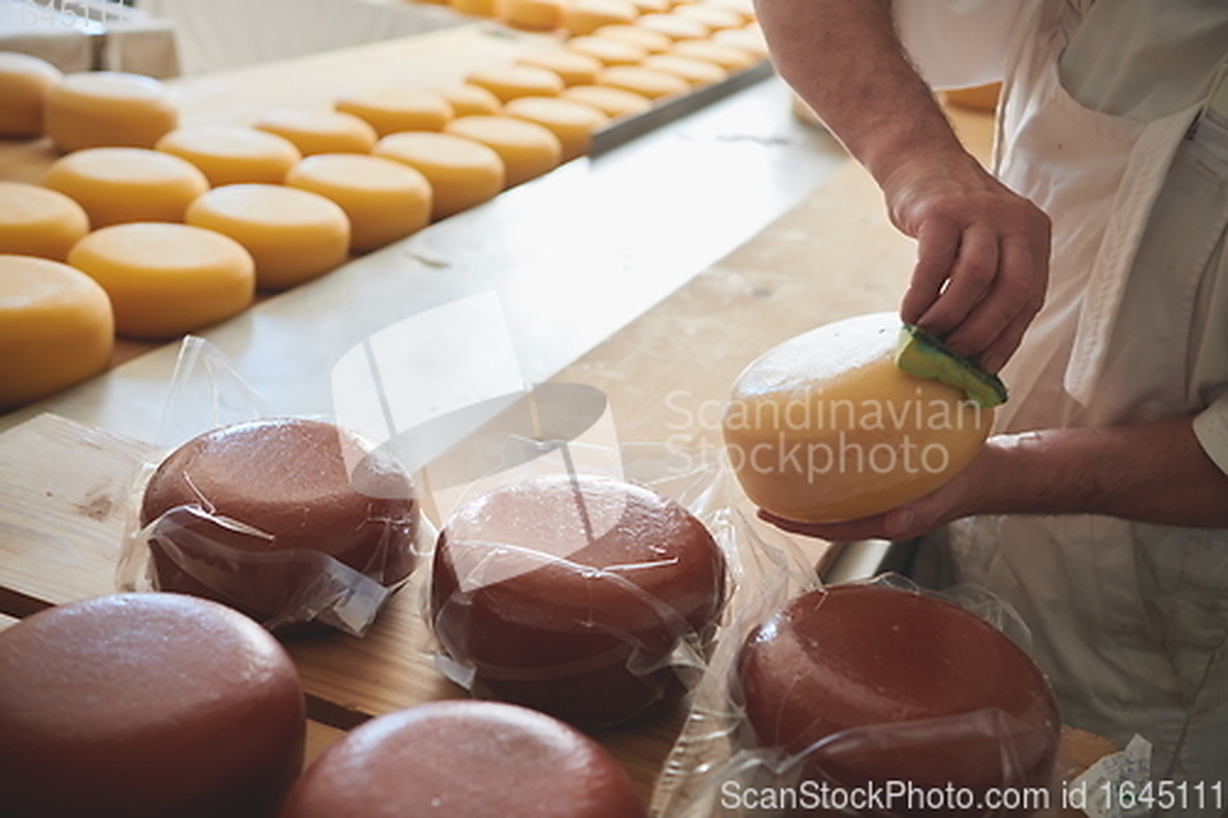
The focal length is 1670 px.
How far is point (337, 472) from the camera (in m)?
1.102
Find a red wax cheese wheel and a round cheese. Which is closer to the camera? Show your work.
Red wax cheese wheel: pixel (897, 693), depth ~ 95.0 cm
Round cheese: pixel (846, 426), depth ~ 110.3 cm
Comparison: 95.0 < 110.3
Answer: red wax cheese wheel
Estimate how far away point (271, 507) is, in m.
1.063
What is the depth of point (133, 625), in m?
0.931
